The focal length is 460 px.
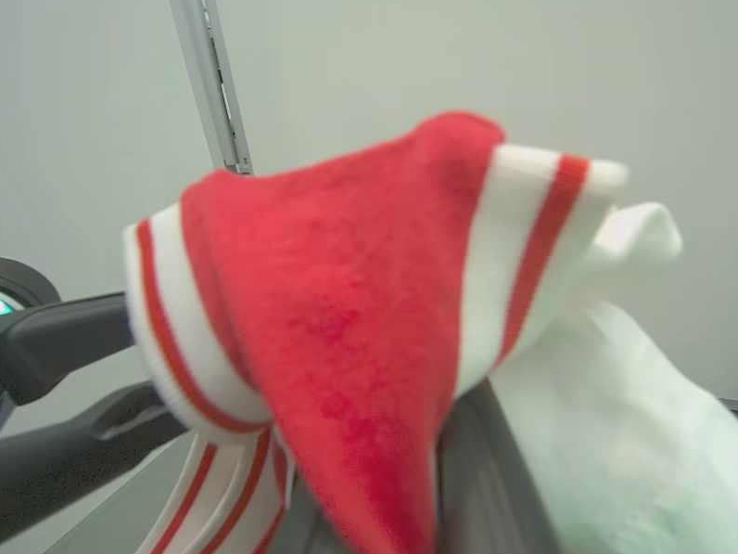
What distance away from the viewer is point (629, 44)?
0.574m

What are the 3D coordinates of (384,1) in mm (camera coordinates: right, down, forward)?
(24, -435, 699)

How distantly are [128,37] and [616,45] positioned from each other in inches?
27.62

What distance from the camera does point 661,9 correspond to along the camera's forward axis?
54.3 cm

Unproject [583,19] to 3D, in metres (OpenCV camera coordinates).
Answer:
(0.294, -0.354, 0.587)

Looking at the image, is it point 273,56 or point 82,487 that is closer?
point 82,487

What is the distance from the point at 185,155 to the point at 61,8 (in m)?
0.256

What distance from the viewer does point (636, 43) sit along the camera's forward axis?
569 millimetres

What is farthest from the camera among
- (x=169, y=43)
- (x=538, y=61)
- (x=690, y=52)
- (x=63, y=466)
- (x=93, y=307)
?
(x=169, y=43)

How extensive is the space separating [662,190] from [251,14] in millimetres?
748

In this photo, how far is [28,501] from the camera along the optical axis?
0.101m

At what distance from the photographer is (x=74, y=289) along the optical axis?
654 mm

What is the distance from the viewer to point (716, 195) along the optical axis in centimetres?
59.2

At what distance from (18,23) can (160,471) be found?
2.405 feet

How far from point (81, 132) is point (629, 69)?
2.489 feet

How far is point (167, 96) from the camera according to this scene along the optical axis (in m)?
0.746

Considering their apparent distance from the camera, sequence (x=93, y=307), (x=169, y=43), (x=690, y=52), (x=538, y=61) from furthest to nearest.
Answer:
(x=169, y=43) > (x=538, y=61) > (x=690, y=52) > (x=93, y=307)

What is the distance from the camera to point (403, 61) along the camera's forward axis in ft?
2.374

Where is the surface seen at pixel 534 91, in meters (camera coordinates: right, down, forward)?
(0.247, -0.276, 0.652)

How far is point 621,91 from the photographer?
599mm

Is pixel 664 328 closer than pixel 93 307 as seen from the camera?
No

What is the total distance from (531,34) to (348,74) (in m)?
0.309

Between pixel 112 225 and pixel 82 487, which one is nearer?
pixel 82 487
